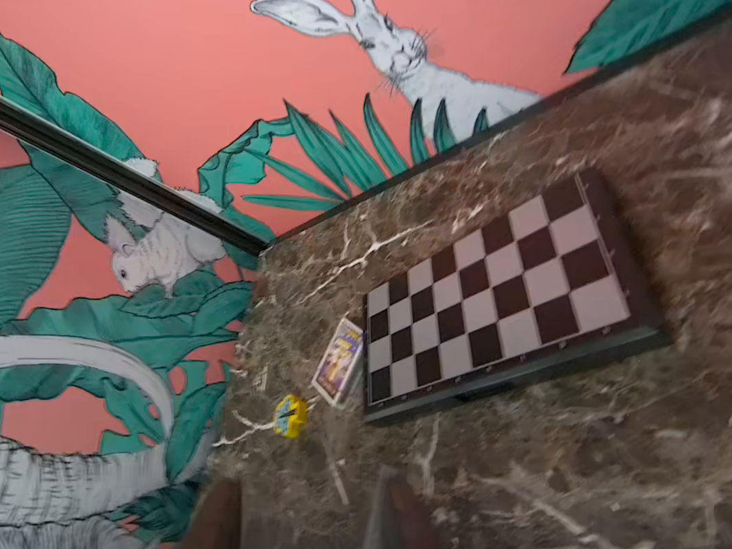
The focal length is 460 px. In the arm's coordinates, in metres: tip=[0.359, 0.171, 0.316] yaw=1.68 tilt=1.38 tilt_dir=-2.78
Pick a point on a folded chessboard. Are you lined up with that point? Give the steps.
Folded chessboard: pixel (503, 299)
Spot straight below the gripper: below the picture
Gap right in the picture ~ -0.067 m
Gap up in the picture ~ 0.218 m
Picture right, in the arm's axes = (cos(yaw), sin(yaw)) = (cos(1.68), sin(1.68)) = (-0.109, 0.994)
Picture up, in the arm's axes = (-sin(yaw), cos(yaw)) = (-0.994, -0.109)
Move = gap right * picture right + gap up * picture up = -0.067 * (-0.109, 0.994) + 0.218 * (-0.994, -0.109) = (-0.209, -0.090) m
New position = tip + move = (0.359, 0.171) + (-0.209, -0.090) = (0.150, 0.081) m
Length of the move = sqrt((-0.209)**2 + (-0.090)**2) = 0.228 m
Lined up (within 0.02 m)? 0.228 >= 0.02, so no
